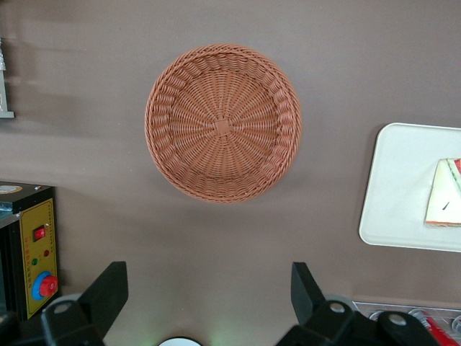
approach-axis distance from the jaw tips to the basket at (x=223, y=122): 417 millimetres
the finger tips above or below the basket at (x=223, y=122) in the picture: below
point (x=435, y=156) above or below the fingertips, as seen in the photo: above
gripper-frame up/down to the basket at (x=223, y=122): 92 millimetres up
